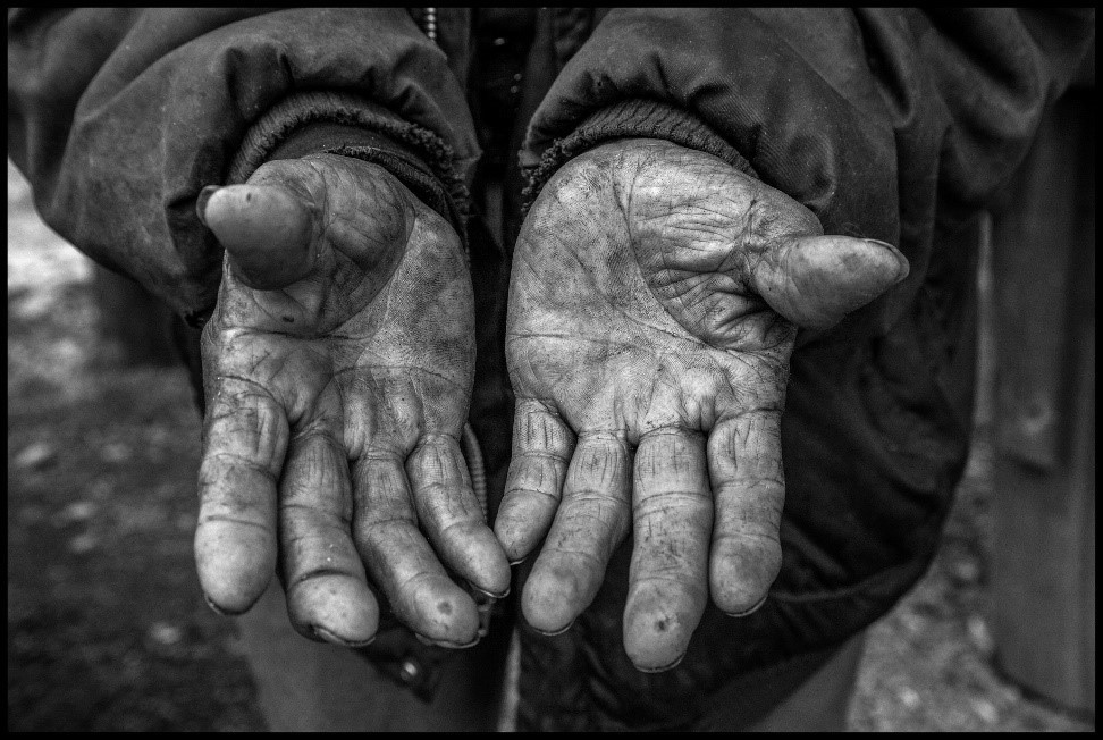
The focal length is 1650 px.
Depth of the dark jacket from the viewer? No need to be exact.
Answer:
around 62 cm
